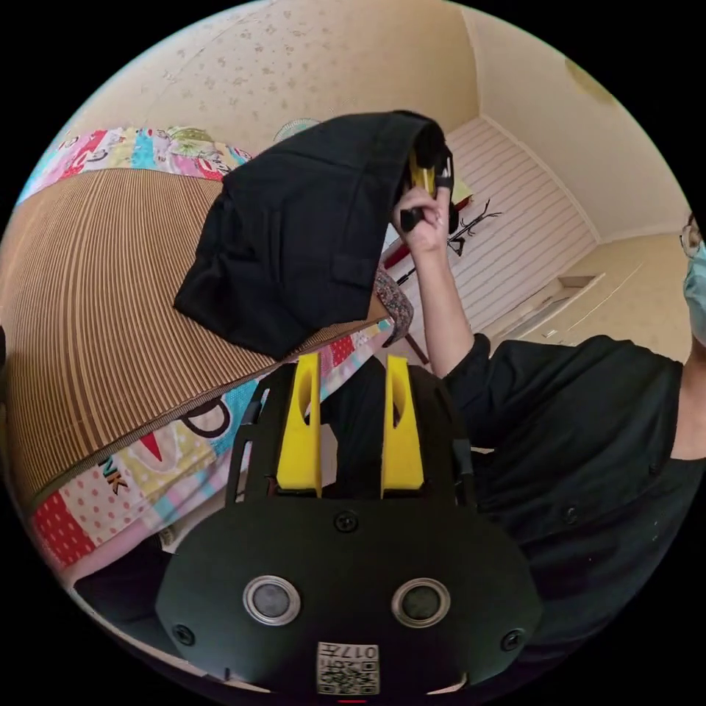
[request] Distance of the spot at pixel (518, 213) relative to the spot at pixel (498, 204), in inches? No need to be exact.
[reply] Close to 12 inches.
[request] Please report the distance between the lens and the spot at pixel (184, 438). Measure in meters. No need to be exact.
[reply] I'd estimate 0.22 meters.
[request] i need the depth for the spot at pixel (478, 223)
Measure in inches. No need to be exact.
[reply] About 83 inches.
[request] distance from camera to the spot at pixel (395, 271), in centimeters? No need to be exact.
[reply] Maybe 272 centimeters.
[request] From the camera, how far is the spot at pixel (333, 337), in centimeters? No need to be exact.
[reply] I'd say 58 centimeters.
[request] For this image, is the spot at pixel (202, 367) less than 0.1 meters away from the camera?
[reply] Nope
